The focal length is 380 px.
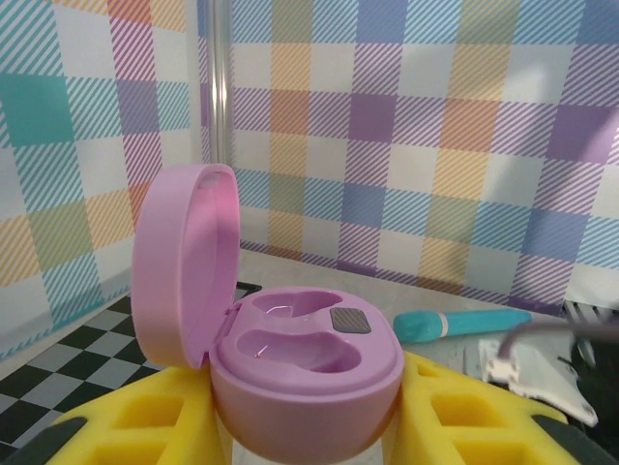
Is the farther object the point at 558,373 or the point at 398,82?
the point at 398,82

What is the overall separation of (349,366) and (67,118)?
616 mm

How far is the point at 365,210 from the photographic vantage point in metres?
0.800

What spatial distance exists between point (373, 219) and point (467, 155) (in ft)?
0.715

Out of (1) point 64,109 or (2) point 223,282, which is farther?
(1) point 64,109

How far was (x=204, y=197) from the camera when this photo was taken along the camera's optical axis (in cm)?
8.7

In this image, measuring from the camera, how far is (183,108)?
76.3cm

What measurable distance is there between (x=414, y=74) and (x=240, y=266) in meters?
0.492

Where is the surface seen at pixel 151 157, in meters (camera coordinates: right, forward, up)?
(-0.284, 0.705, 0.142)

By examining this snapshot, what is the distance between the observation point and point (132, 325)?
49.1 cm

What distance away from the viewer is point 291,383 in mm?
60

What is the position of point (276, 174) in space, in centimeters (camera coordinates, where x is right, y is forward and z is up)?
(-6.3, 85.6, 13.2)

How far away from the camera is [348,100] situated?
2.442 ft

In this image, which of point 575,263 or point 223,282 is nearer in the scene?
point 223,282

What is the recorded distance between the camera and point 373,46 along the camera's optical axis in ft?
2.288

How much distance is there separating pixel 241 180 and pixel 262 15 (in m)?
0.349

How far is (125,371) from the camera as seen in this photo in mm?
413

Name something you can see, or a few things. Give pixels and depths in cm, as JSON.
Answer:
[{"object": "purple charging case", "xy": [306, 358], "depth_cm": 7.3}]
